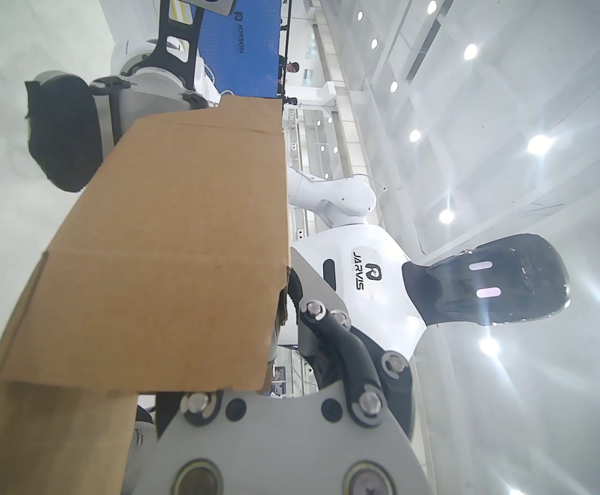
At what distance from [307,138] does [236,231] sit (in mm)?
7646

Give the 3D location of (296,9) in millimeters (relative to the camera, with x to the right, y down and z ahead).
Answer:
(294, -7006, 6030)

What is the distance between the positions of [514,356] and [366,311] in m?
4.524

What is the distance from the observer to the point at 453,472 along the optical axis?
3.660 m

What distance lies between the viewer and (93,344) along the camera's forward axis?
0.054m

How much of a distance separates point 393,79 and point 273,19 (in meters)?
4.489

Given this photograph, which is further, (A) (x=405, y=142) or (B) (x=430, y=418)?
(A) (x=405, y=142)

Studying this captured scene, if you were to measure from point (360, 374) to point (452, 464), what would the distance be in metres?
6.072

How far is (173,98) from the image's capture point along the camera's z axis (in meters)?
0.156

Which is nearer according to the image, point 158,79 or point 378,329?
point 158,79

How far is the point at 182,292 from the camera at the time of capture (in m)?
0.061

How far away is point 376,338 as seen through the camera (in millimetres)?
374

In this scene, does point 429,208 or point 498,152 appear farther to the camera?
point 429,208

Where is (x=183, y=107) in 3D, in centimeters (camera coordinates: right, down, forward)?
(-7.6, -10.6, 16.0)

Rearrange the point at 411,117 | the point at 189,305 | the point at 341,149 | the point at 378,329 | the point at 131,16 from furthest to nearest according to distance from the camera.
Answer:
the point at 341,149
the point at 411,117
the point at 131,16
the point at 378,329
the point at 189,305

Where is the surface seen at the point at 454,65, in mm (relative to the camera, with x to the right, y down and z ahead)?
(3207, -3550, 3946)

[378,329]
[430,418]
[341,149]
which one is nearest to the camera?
[378,329]

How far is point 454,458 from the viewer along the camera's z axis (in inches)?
144.52

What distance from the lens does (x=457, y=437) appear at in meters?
3.679

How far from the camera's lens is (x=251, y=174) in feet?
0.298

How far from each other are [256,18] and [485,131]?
400.9 centimetres

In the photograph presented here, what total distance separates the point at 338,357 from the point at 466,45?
616.9cm

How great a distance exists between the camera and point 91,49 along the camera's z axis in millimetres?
369
